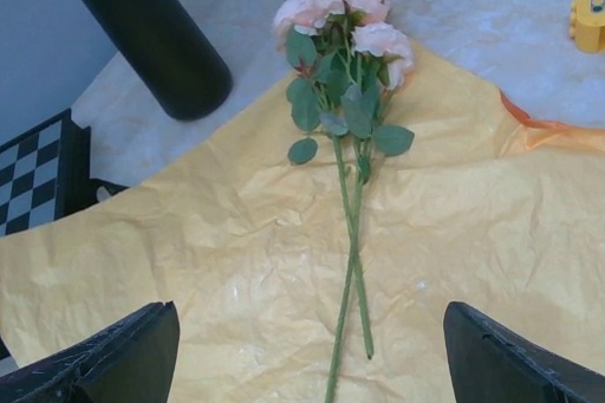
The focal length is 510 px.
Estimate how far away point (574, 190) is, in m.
0.386
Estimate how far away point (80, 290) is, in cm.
50.1
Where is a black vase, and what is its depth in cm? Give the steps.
Pixel: (151, 28)
Endpoints: (116, 46), (177, 0)
Apparent size = √((177 - 116)² + (46 - 0)²) = 76 px
Physical size ≈ 8.3 cm
Distance = focal length · physical size / apparent size = 510 · 8.3 / 76 = 55.7 cm
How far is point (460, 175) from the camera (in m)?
0.434
